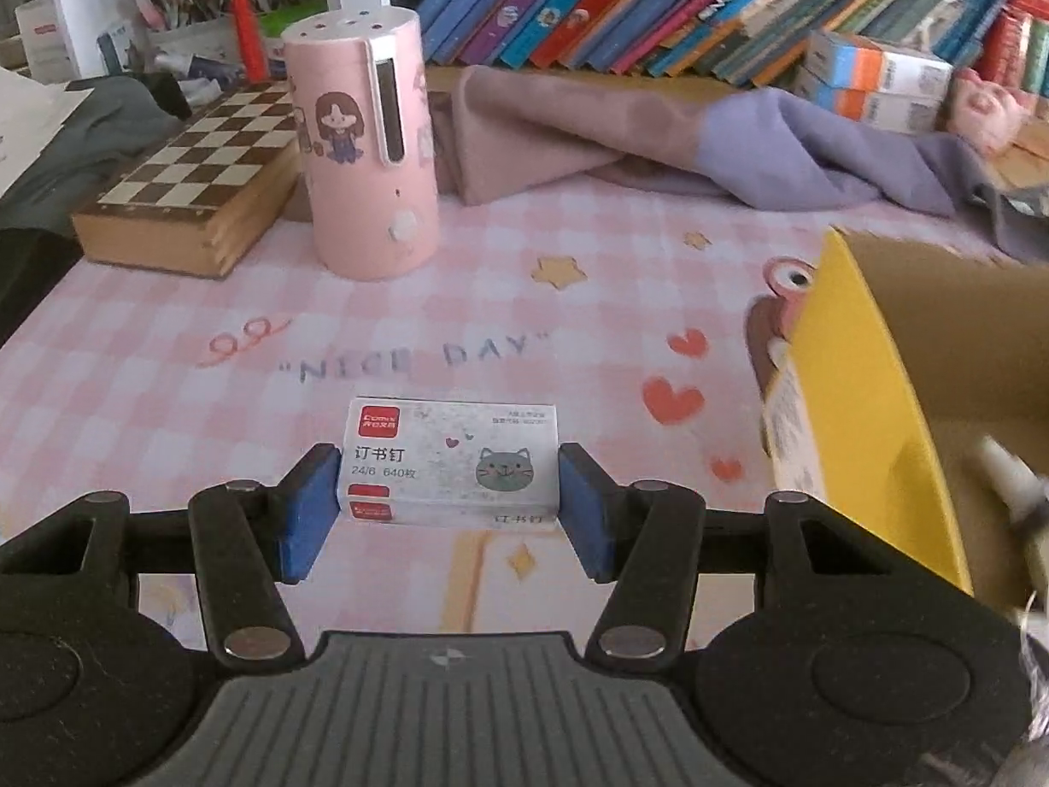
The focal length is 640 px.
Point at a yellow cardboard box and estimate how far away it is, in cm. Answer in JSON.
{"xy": [923, 351], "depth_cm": 25.7}
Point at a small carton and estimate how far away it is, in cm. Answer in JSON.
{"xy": [453, 463], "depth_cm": 13.1}
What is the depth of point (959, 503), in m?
0.242
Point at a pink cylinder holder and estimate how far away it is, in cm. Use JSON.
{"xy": [358, 78], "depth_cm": 33.2}
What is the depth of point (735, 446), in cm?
29.6
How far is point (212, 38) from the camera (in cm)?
70.2
